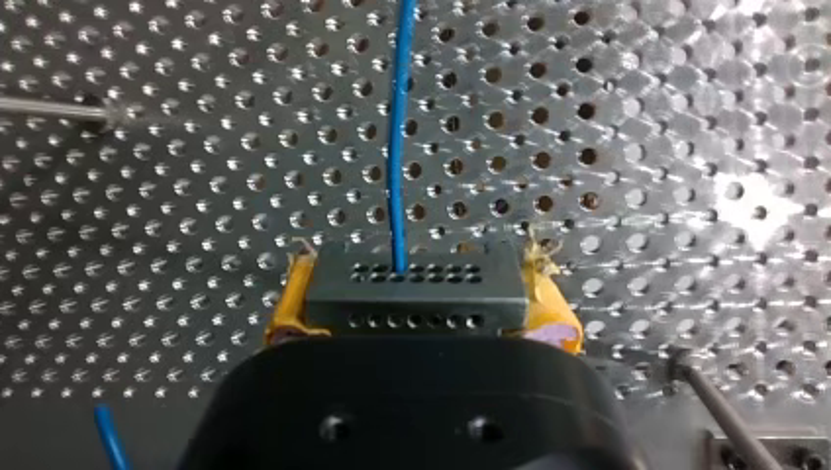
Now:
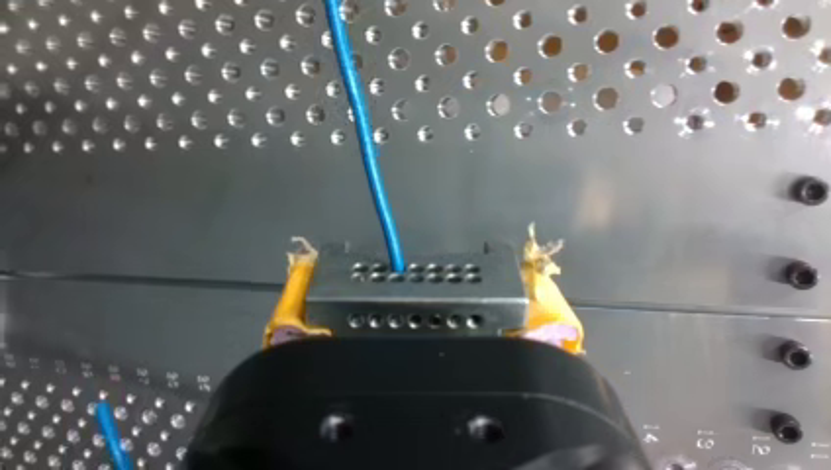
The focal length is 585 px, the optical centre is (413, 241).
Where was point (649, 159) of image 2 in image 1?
hidden
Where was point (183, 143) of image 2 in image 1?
out of view
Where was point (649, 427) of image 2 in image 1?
out of view
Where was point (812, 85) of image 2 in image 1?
hidden
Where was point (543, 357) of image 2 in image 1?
on the gripper
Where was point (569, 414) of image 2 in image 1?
on the gripper
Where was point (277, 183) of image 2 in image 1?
[24, 423]
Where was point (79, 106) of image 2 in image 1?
out of view
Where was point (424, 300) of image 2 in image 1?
moved
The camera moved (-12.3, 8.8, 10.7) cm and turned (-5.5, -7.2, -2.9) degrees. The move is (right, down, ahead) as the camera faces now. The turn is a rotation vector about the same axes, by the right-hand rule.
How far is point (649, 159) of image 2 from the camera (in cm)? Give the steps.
Same point in image 1: hidden, so can't triangulate
Estimated depth ≈ 21.8 cm
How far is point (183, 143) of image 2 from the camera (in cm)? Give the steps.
Same point in image 1: out of view, so can't triangulate
Estimated depth ≈ 28.1 cm
